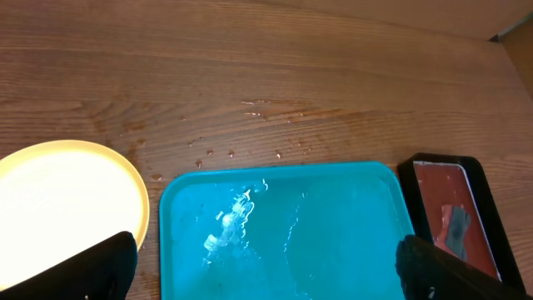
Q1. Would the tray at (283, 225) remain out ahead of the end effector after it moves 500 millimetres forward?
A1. No.

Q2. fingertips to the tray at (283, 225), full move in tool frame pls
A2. 2.4 centimetres to the right, then 21.1 centimetres down, then 25.0 centimetres forward.

